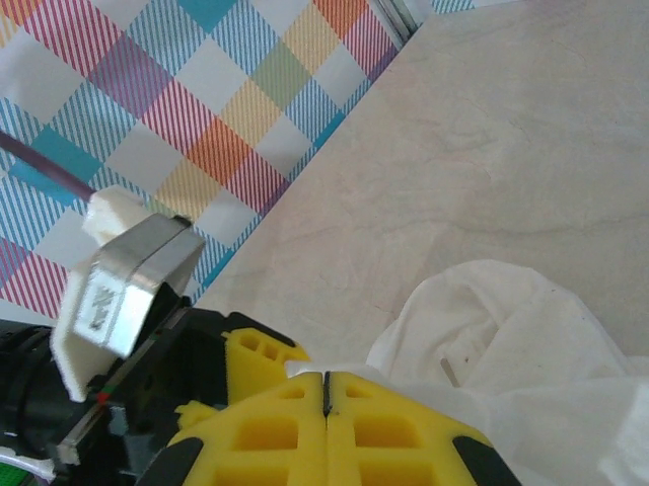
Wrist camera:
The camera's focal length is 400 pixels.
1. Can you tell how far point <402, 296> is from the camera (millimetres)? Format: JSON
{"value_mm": 425}
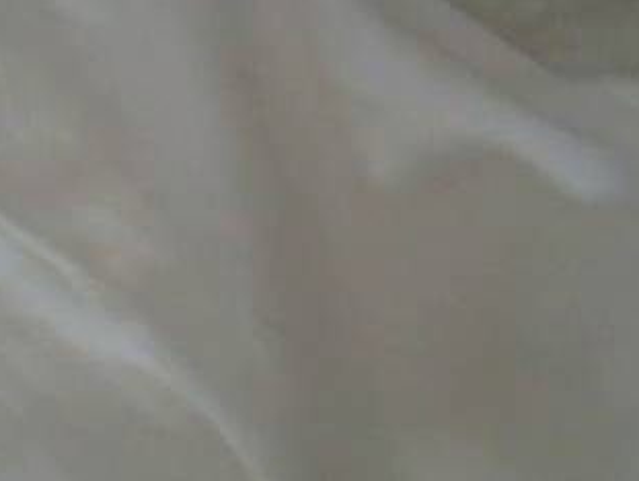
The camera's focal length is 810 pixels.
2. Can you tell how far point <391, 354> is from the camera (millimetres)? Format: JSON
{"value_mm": 180}
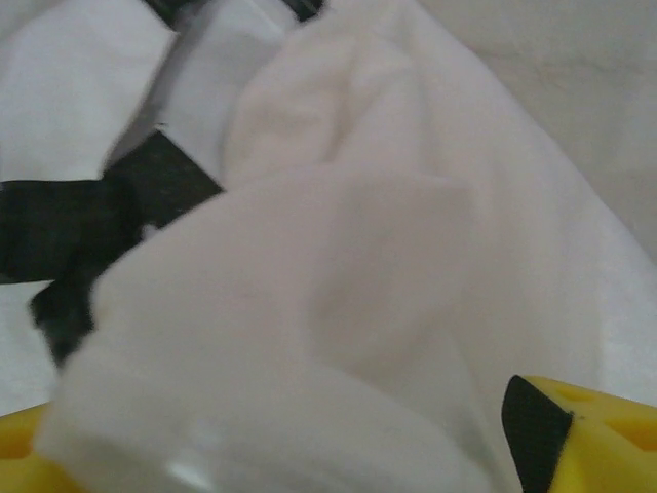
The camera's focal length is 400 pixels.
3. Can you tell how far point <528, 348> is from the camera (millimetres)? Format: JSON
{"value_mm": 136}
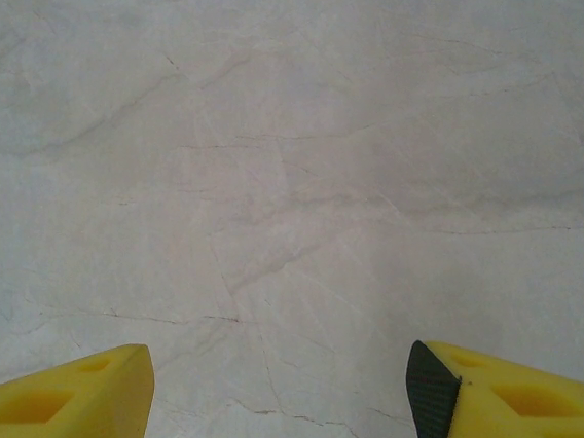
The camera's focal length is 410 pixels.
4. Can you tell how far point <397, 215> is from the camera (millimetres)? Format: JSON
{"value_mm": 223}
